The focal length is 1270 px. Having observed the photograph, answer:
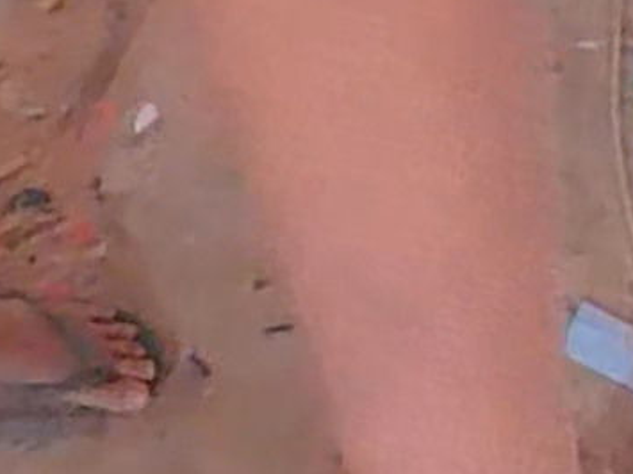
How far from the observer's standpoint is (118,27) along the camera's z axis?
1.384 metres

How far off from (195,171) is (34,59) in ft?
0.678

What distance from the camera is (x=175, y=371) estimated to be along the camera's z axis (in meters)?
1.280

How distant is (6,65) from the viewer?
1.363m

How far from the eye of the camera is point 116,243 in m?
1.323

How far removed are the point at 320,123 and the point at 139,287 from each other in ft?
0.883

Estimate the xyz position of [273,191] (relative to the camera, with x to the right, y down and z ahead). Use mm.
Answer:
(-45, -48, 1360)

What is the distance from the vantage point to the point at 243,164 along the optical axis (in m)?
1.354

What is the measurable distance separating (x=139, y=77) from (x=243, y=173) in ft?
0.498

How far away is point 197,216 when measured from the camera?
1339mm

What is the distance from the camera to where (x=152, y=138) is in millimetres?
1355

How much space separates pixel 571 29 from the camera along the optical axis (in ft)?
4.564

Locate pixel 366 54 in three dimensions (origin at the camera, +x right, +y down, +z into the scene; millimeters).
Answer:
(55, -200, 1417)

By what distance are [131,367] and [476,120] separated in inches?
18.13

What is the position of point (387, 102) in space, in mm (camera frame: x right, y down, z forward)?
(79, -147, 1407)

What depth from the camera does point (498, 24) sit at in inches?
55.19

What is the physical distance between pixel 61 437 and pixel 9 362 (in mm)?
90
